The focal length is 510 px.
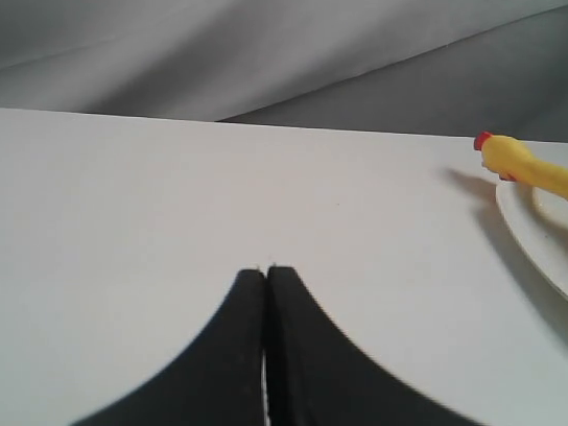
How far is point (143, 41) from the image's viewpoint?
837 mm

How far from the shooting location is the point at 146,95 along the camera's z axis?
0.896m

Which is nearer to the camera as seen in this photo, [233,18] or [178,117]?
[233,18]

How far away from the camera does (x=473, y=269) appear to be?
440mm

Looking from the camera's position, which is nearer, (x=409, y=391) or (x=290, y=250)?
(x=409, y=391)

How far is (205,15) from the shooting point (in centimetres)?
81.4

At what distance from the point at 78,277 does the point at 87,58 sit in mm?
585

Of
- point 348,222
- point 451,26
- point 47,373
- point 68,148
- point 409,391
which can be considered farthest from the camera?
point 451,26

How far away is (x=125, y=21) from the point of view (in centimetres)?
81.8

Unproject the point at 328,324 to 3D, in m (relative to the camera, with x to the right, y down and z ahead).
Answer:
(0.008, 0.019, 0.092)

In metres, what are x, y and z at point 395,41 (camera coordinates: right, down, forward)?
(0.180, -0.278, 0.832)

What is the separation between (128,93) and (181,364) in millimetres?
887

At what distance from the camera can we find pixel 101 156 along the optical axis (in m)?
0.548

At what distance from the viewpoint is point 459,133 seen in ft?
3.008

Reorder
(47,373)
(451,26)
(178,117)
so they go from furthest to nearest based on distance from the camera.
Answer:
(178,117) → (451,26) → (47,373)

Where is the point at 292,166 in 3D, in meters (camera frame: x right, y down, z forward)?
(0.010, -0.051, 0.565)

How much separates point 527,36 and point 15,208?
2.519 feet

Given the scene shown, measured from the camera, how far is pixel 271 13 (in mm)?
811

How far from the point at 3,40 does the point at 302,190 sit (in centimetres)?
61.6

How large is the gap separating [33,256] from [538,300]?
0.396m

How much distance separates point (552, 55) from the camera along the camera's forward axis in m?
0.830

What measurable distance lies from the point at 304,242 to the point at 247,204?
3.03 inches

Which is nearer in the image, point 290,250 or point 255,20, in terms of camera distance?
point 290,250
